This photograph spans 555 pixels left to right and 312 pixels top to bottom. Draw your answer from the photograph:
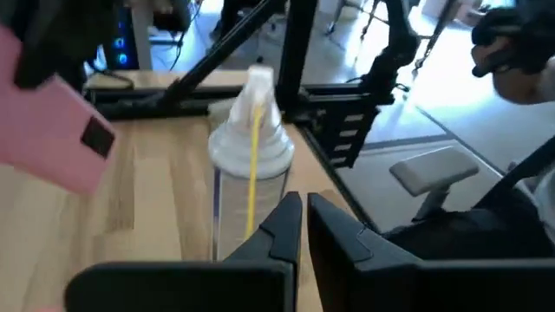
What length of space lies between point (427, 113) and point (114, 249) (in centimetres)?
282.2

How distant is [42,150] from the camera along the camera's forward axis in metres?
0.20

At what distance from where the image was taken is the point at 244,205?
20.0 centimetres

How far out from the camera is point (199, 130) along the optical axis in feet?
1.55

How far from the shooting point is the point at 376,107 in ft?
2.09

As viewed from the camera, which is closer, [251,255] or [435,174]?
[251,255]

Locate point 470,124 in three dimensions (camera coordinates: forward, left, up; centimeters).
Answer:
(254.6, -173.7, 31.0)

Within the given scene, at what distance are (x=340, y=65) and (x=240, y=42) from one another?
276.7 centimetres

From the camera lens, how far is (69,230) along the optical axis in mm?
304

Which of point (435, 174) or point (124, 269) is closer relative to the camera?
point (124, 269)

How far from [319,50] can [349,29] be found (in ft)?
3.42

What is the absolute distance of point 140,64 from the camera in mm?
1927

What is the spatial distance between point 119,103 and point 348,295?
19.86 inches

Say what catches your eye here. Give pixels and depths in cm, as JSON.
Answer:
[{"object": "thin yellow straw", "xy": [252, 165], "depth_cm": 18.3}]

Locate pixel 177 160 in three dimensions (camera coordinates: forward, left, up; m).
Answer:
(0.411, 0.150, -0.003)

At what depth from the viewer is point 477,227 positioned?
53.8 cm

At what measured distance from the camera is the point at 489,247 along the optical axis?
51.0cm

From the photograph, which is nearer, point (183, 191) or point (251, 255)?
point (251, 255)
